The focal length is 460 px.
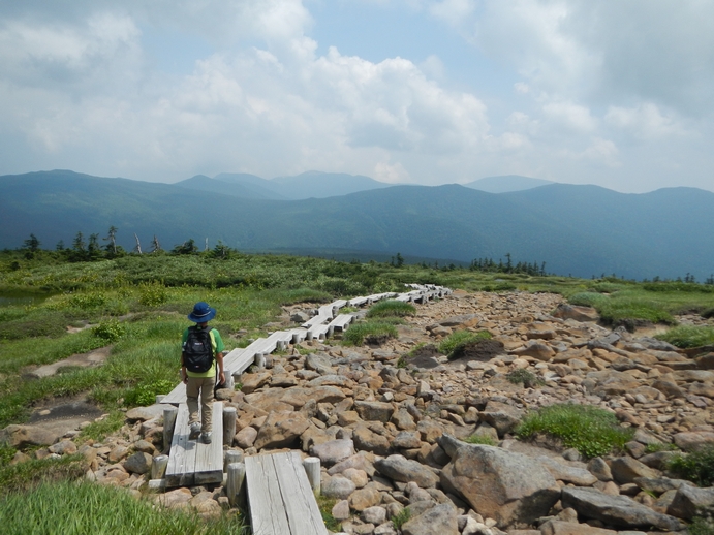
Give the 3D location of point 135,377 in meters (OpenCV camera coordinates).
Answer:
(-4.29, 2.14, 8.84)

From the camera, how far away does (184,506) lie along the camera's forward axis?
14.8 feet

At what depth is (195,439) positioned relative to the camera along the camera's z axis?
5.90 meters

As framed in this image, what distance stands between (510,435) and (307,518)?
3.36m

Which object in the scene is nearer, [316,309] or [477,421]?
[477,421]

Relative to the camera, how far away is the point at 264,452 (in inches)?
242

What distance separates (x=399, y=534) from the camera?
425cm

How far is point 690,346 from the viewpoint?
9.62 m

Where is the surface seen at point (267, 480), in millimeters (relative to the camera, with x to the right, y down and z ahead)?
(-915, 2172, 4637)

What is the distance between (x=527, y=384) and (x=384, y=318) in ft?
26.5

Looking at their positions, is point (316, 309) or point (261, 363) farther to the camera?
point (316, 309)

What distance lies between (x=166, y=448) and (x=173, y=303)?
14177 mm

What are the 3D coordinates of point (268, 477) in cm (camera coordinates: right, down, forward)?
(-92, 217, 469)

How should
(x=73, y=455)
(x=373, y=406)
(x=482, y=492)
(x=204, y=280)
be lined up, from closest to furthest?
(x=482, y=492) → (x=73, y=455) → (x=373, y=406) → (x=204, y=280)

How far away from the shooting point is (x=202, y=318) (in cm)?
595

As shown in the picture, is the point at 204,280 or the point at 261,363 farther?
the point at 204,280

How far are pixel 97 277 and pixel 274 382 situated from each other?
1089 inches

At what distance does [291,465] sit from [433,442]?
2.09m

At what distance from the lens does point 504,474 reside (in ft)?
15.4

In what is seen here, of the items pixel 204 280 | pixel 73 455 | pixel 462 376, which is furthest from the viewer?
pixel 204 280

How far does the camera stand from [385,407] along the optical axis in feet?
23.0

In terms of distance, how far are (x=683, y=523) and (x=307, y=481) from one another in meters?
3.45

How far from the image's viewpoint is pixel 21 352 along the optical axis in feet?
40.0
